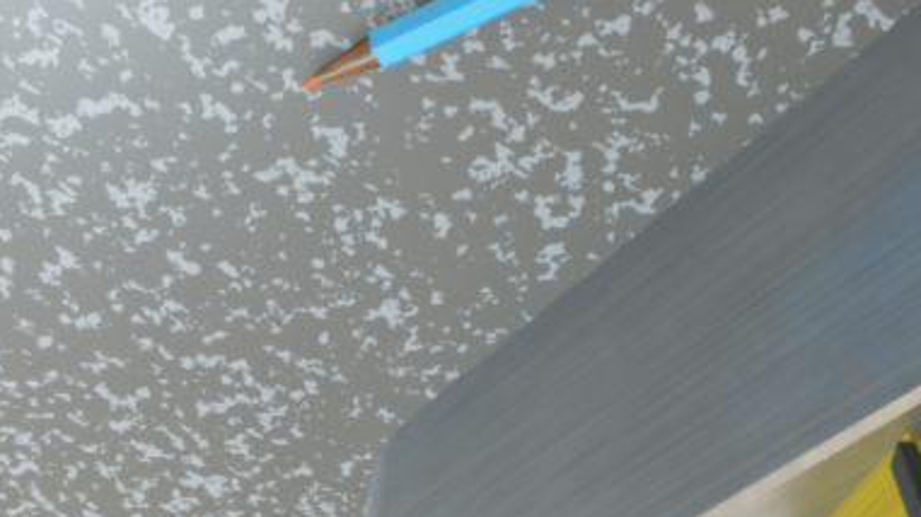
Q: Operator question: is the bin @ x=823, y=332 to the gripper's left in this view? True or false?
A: false
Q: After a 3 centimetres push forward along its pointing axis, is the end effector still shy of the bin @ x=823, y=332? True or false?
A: true
